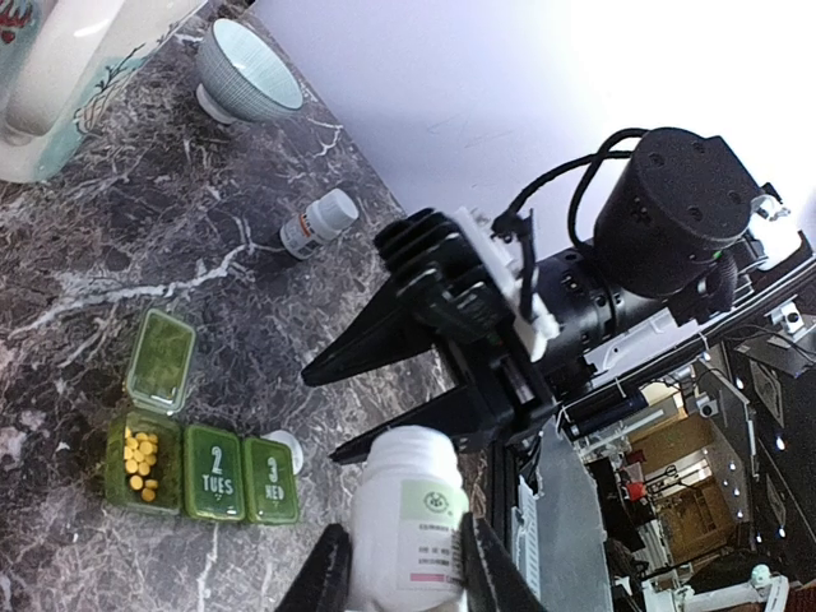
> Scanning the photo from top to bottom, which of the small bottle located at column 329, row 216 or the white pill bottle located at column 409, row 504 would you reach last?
The white pill bottle.
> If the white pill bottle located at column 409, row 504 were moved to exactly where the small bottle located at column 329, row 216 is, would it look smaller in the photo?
Yes.
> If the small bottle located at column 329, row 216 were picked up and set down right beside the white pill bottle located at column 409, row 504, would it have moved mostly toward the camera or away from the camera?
Toward the camera.
